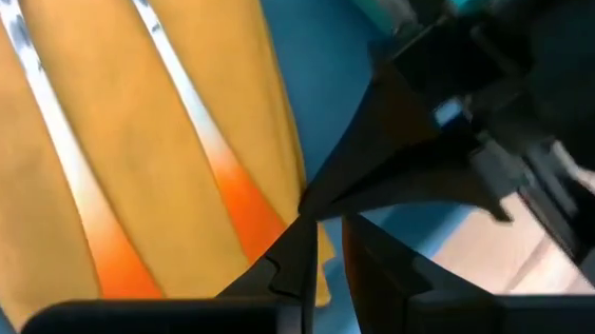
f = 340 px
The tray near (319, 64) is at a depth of 164 mm.
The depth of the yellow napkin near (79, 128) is 122 mm.
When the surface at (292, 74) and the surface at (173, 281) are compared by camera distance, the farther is the surface at (292, 74).
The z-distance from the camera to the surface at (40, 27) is 115 mm.
